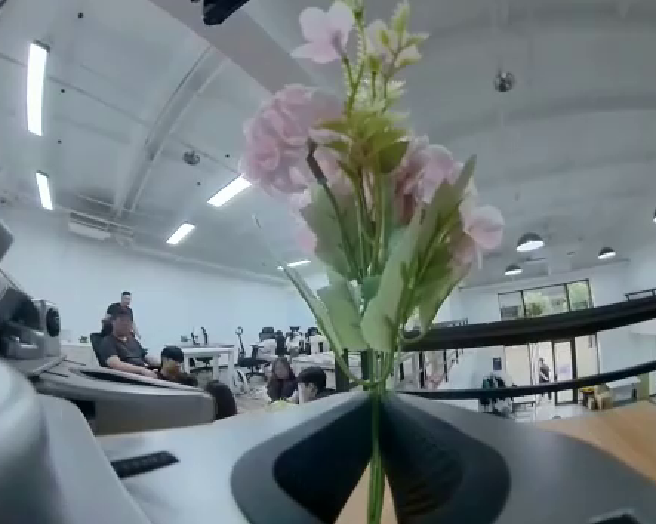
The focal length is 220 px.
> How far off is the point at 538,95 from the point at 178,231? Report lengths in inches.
237.2 inches
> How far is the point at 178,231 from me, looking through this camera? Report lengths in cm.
399.6 centimeters
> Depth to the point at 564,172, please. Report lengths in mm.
2588 millimeters
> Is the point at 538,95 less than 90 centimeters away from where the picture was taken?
no
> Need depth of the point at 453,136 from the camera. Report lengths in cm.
273.7 centimeters
